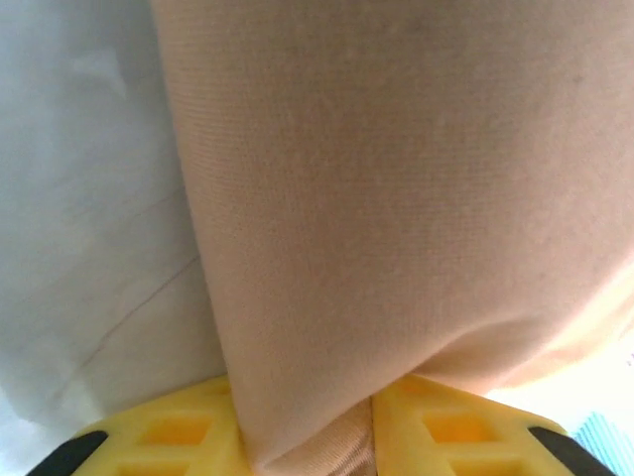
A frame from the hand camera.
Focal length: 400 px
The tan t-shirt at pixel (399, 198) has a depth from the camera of 55 millimetres.
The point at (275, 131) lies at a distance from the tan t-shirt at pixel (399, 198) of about 19 millimetres.
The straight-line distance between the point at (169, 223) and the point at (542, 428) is 68 millimetres.
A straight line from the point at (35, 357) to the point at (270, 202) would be 44 millimetres long.
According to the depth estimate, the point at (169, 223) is 62 millimetres from the camera.
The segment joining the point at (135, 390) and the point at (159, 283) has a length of 24 millimetres.
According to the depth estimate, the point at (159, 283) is 66 millimetres from the camera.
